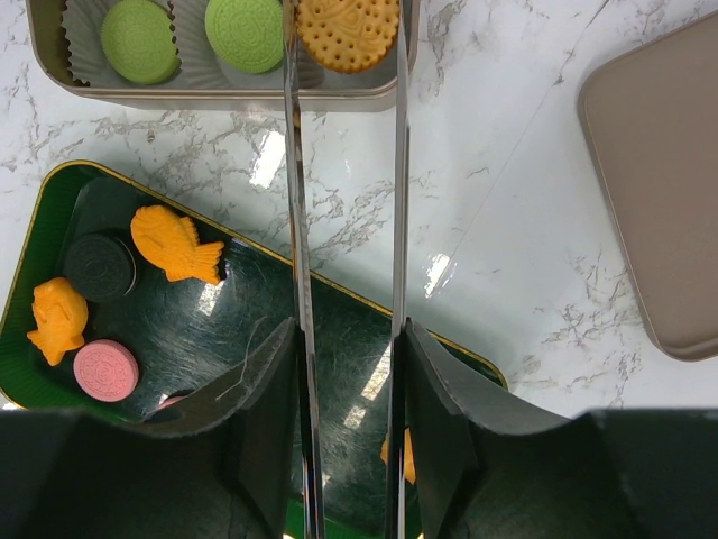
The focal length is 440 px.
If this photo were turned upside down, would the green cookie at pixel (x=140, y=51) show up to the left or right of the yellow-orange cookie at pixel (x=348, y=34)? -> right
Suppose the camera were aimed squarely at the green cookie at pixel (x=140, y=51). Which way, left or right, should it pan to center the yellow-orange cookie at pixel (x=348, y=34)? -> right
